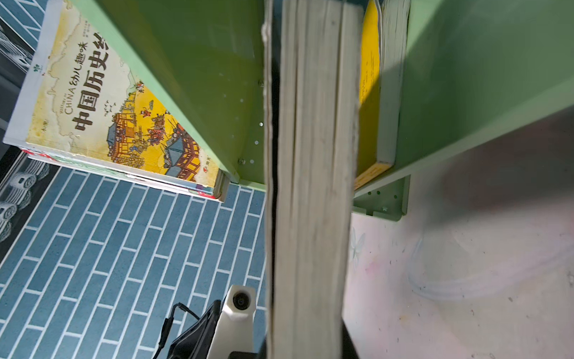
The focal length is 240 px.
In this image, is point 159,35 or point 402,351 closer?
point 159,35

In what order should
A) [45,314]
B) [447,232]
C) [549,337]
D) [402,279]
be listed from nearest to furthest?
[549,337] < [447,232] < [402,279] < [45,314]

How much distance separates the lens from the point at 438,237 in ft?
0.94

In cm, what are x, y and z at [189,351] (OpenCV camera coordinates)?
(-7.8, 13.1, 20.4)

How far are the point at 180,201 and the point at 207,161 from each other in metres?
0.47

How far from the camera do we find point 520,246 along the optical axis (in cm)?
18.6

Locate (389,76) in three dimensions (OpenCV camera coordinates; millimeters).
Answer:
(79, -73, 178)

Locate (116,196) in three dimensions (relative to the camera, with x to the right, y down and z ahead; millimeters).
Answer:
(-472, 44, 705)

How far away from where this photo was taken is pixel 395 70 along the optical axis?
0.18 m

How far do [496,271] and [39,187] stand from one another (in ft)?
3.25

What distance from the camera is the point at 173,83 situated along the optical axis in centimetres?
13.5

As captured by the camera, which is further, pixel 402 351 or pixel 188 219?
pixel 188 219

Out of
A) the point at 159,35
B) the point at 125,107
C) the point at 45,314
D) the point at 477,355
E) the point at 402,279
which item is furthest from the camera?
the point at 45,314

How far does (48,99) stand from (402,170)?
15.95 inches

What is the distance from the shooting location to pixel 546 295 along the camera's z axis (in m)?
0.16

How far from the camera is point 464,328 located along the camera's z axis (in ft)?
0.74

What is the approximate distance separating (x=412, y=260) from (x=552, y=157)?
20.5 cm

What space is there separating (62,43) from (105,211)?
0.49 meters

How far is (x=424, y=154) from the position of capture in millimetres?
129

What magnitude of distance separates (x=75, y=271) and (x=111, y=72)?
0.56m

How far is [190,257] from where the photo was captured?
662 mm

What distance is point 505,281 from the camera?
193mm
